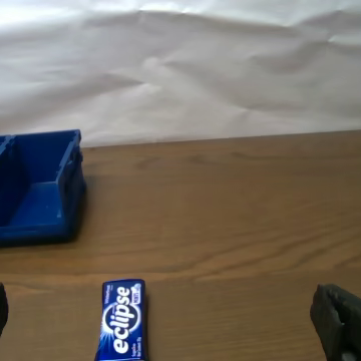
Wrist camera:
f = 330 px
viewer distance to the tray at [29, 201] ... 45 centimetres.
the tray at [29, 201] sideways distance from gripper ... 20 centimetres to the left.
